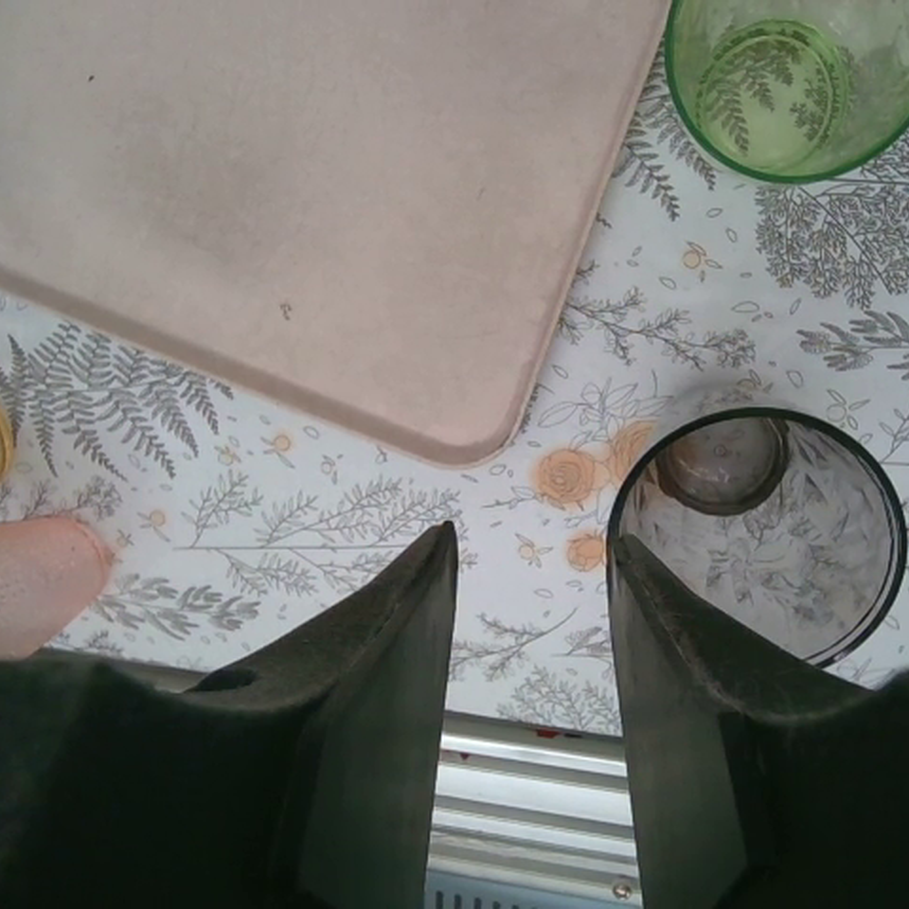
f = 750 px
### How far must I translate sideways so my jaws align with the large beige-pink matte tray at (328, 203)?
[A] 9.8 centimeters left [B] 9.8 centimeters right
[A] 9.8 centimeters left

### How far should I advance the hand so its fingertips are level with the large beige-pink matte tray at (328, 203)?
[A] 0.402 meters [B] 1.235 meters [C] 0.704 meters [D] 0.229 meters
[D] 0.229 meters

